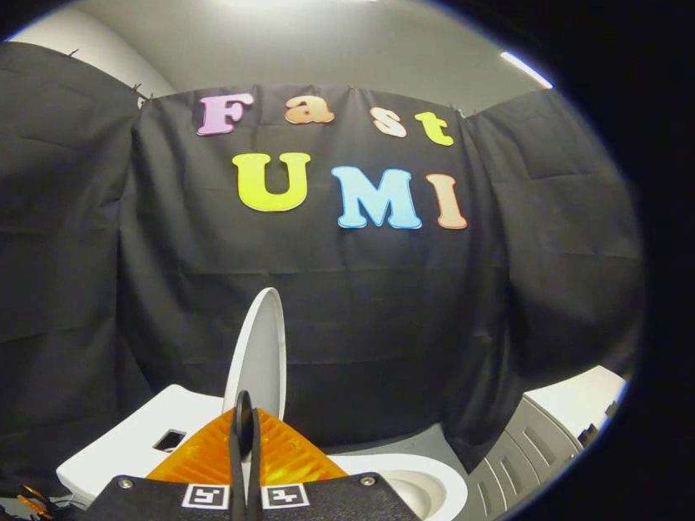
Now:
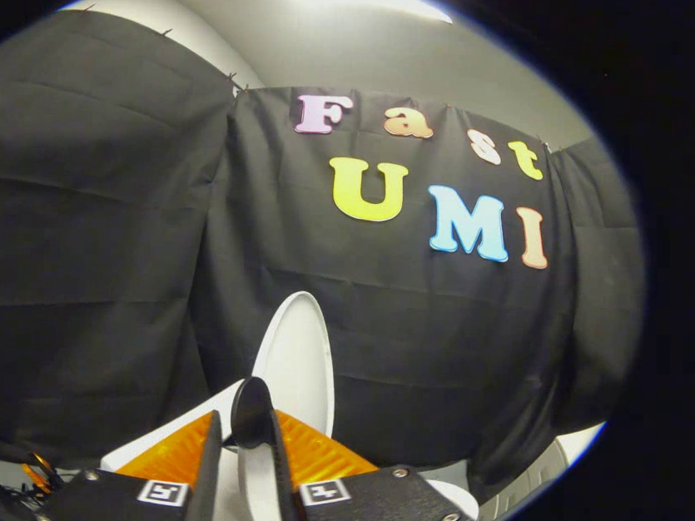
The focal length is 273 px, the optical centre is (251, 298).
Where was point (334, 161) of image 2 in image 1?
[236, 159]
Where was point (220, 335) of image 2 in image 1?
[154, 346]
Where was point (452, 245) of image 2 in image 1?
[361, 221]
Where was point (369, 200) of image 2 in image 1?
[275, 192]
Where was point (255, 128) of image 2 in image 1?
[159, 138]
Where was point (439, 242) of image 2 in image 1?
[347, 220]
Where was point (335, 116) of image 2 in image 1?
[236, 114]
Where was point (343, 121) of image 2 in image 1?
[244, 117]
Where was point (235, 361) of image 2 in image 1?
[172, 368]
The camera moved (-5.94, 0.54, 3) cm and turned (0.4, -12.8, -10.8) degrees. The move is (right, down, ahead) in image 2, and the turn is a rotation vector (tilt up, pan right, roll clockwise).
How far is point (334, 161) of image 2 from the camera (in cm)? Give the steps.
Same point in image 1: (236, 159)
Lens distortion: too large to triangulate
Depth by eye: about 96.1 cm
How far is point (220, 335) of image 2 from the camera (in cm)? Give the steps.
Same point in image 1: (154, 346)
Lens distortion: too large to triangulate
Depth by eye: about 102.3 cm
